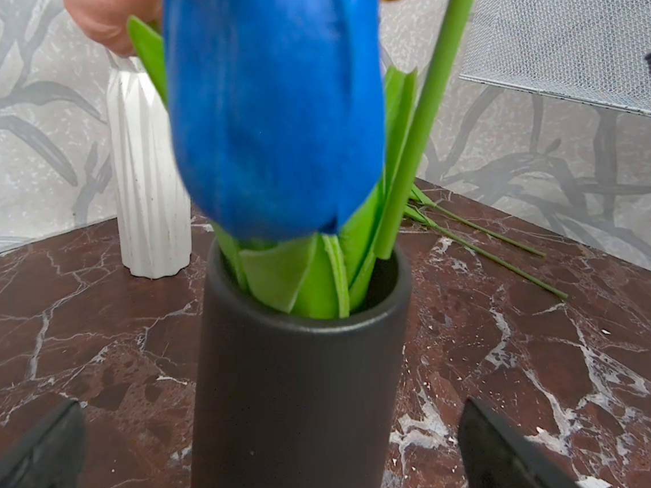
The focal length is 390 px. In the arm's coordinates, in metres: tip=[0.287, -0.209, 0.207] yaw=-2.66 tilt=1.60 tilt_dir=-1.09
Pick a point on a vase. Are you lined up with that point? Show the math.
Vase: pixel (153, 199)
Going straight down, the gripper lands: below the image
Error right in the image ≈ -0.115 m
Error up in the image ≈ 0.311 m
Image right, in the arm's axes = (cos(yaw), sin(yaw)) = (cos(-2.66), sin(-2.66)) = (-0.886, -0.463)
Image up, in the arm's axes = (-sin(yaw), cos(yaw)) = (0.463, -0.886)
Move = error right × image right + error up × image up = -0.115 × (-0.886, -0.463) + 0.311 × (0.463, -0.886) = (0.246, -0.222) m
Target = tip + move = (0.287, -0.209) + (0.246, -0.222) = (0.533, -0.431) m
Length of the move = √(0.246² + (-0.222)²) = 0.331 m
Lined up (within 0.02 m)? 0.331 ≥ 0.02, so no
